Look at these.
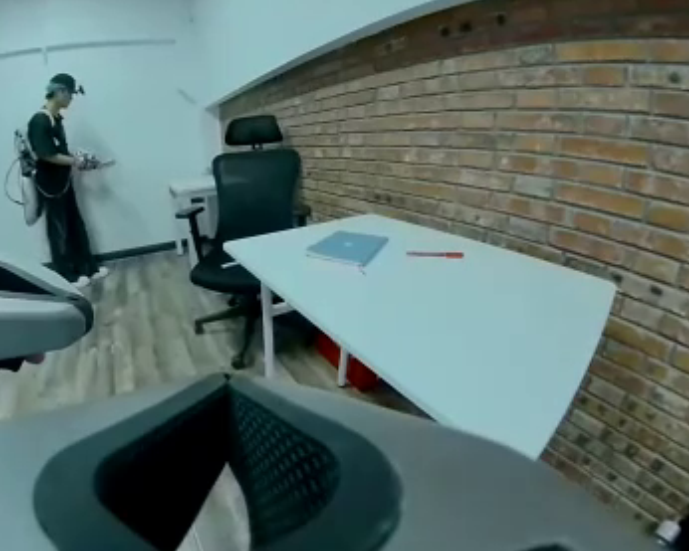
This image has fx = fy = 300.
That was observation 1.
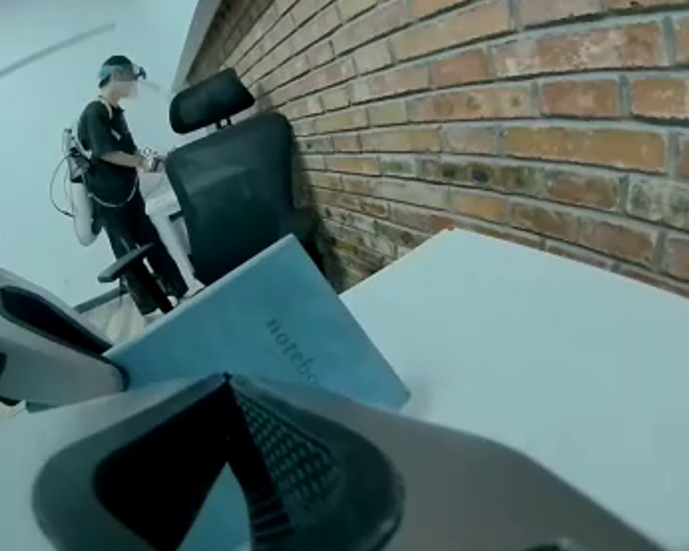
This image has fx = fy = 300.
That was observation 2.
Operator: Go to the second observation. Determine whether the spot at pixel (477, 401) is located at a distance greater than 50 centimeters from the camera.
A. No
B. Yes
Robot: A
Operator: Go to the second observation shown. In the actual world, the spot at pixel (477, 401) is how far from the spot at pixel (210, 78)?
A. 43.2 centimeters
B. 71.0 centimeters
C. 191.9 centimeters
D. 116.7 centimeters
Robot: D
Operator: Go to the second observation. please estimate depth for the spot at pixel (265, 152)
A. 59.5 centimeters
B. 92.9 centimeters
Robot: B
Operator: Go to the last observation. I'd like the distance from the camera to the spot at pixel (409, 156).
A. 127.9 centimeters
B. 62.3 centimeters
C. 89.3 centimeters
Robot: B
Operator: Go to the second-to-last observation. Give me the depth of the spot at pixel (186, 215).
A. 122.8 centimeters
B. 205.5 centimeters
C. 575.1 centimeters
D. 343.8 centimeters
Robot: A
